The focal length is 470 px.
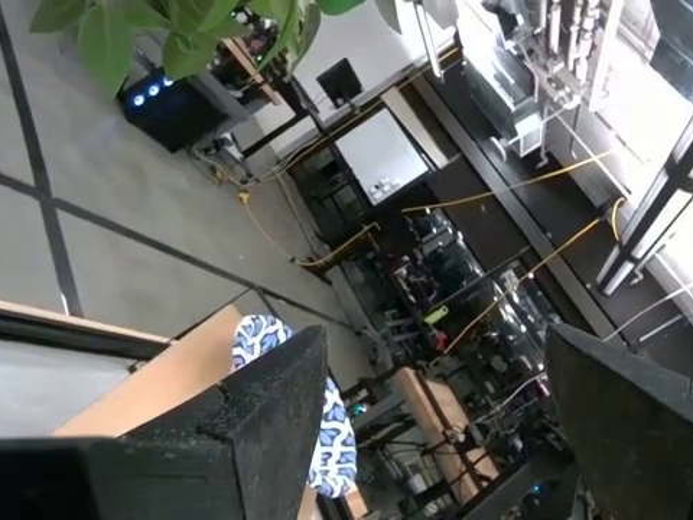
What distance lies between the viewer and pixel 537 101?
413.4cm

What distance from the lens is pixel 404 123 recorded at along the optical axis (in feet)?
15.765

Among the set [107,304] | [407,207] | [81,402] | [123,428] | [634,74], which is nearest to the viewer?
[123,428]

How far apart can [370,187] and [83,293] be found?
10.434 feet

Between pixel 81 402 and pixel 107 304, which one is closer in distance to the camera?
pixel 81 402

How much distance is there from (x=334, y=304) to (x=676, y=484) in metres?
4.452

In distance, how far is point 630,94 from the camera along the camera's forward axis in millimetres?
3135

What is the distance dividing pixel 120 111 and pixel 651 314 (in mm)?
4513

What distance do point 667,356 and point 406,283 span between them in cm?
242.7

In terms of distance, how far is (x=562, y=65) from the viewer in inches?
138.85

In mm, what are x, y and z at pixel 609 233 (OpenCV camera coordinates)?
(2553, -261, 4284)

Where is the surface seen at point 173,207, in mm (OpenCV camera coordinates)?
(-1014, -313, 2894)

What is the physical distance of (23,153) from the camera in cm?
201.6

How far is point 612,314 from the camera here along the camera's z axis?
13.393 feet

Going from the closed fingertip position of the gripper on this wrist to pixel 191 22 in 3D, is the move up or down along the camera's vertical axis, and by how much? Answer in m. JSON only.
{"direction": "up", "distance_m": 0.119}

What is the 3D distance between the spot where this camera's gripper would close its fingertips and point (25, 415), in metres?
0.442

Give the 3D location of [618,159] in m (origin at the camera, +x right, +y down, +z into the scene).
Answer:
(2.312, -0.856, 3.749)

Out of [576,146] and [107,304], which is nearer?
[107,304]

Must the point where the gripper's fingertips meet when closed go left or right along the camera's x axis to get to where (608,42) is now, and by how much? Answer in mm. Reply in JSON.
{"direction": "right", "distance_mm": 1729}

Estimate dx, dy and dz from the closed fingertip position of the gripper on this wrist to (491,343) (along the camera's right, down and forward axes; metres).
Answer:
(1.274, 0.719, 3.943)

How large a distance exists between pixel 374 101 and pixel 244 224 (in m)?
2.091

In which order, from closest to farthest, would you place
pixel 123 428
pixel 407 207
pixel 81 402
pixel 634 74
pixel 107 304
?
1. pixel 123 428
2. pixel 81 402
3. pixel 107 304
4. pixel 634 74
5. pixel 407 207

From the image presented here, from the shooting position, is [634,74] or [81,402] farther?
[634,74]

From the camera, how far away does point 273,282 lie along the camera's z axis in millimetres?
3559

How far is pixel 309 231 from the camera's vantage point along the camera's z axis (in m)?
4.983

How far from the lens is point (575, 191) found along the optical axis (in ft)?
14.540

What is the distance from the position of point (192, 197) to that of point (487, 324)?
265.5 centimetres
